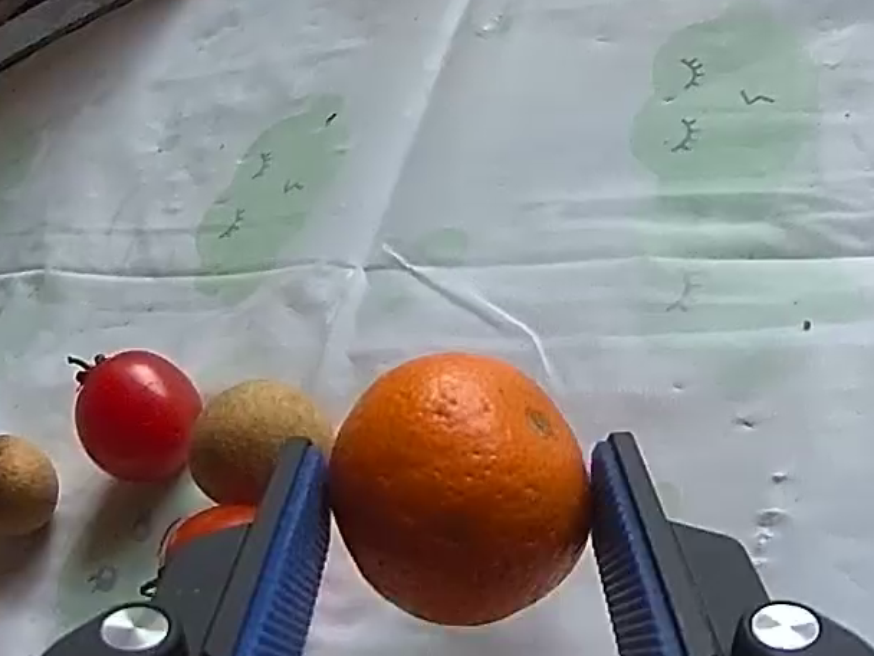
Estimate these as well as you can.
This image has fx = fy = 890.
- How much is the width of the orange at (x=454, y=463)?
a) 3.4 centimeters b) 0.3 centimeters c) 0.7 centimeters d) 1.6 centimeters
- a)
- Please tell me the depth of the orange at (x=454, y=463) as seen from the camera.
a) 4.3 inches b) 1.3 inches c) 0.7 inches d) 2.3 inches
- a)
